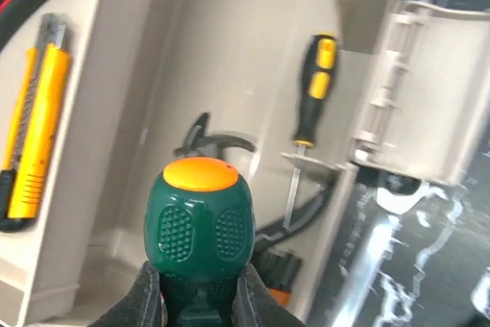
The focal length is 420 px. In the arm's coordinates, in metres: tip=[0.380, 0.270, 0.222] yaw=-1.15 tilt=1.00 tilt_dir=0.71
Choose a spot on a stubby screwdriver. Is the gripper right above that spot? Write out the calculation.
Stubby screwdriver: pixel (200, 236)
Where the gripper would land: (303, 253)
Gap right in the image ≈ 0.014 m (measured in the arm's xy plane; from this camera angle, the point appears left of the landing spot)
Gap up in the image ≈ 0.012 m
Image right, in the arm's axes = (cos(yaw), sin(yaw)) = (cos(-1.15), sin(-1.15)) = (0.408, -0.913)
Image up, in the arm's axes = (-sin(yaw), cos(yaw)) = (0.913, 0.408)
Move = gap right × image right + gap up × image up = 0.014 × (0.408, -0.913) + 0.012 × (0.913, 0.408) = (0.017, -0.008) m
Target = tip + move = (0.380, 0.270) + (0.017, -0.008) = (0.397, 0.262) m
Distance to move = √(0.017² + (-0.008)²) = 0.019 m
Lined up (within 0.02 m)? 0.019 < 0.02, so yes
